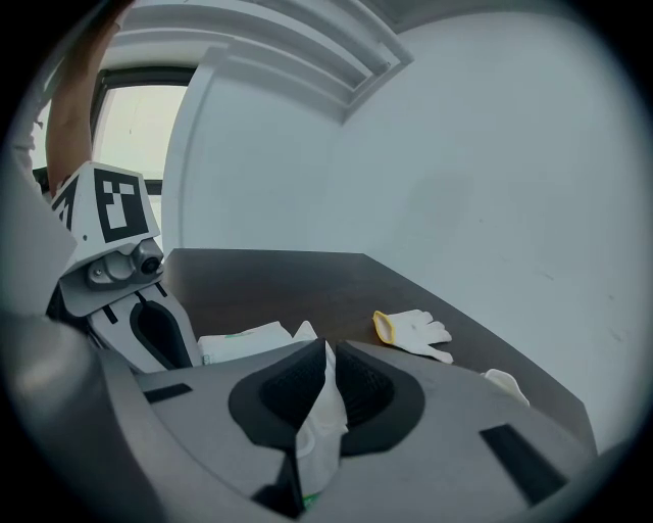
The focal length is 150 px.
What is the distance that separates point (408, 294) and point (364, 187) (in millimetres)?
667

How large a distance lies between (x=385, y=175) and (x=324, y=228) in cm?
58.0

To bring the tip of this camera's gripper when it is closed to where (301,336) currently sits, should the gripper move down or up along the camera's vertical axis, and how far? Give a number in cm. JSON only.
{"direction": "down", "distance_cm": 6.1}

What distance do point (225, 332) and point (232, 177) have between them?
1.041m

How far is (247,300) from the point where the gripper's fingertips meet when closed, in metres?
0.224

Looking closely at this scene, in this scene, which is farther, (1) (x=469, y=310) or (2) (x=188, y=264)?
(1) (x=469, y=310)

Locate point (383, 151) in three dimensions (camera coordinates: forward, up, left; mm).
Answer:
(730, 629, -306)

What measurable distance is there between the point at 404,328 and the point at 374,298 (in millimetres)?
125

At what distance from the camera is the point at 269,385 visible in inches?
2.10

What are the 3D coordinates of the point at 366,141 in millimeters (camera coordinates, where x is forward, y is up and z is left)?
(821, 780, -244)

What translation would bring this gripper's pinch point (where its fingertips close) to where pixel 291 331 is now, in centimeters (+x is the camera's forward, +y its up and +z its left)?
(12.8, -5.7, 5.4)

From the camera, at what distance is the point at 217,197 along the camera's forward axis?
33.20 inches

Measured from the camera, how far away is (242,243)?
1.058 meters

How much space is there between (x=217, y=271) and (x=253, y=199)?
2.718 ft

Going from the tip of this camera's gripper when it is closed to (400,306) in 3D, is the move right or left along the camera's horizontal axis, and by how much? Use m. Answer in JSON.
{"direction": "right", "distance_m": 0.203}

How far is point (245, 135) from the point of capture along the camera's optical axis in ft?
2.474

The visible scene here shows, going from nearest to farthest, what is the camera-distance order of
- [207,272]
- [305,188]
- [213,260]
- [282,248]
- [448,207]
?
1. [207,272]
2. [213,260]
3. [448,207]
4. [305,188]
5. [282,248]

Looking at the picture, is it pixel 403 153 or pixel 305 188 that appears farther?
pixel 305 188

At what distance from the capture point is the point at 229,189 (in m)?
0.859

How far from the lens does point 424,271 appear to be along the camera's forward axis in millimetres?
583

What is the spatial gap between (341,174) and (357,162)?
0.523 ft

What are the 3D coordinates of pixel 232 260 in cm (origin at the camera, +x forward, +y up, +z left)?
(39.8, 0.7, 27.5)

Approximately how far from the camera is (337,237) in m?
1.042

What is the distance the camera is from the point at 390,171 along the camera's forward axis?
0.704 m

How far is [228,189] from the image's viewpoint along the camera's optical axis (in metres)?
0.854

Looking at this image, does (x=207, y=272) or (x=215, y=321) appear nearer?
(x=215, y=321)

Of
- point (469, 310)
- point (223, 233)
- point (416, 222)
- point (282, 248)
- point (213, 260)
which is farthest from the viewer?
point (282, 248)
